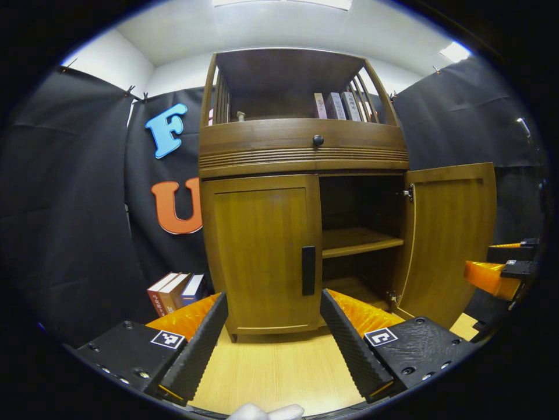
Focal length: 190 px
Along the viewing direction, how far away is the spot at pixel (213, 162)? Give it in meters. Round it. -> 0.38m
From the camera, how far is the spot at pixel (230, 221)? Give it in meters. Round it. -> 0.39m
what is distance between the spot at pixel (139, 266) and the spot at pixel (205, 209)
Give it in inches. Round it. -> 28in
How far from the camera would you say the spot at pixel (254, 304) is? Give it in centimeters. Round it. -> 42cm
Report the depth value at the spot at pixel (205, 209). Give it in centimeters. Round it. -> 39cm
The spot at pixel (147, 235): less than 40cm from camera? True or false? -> false
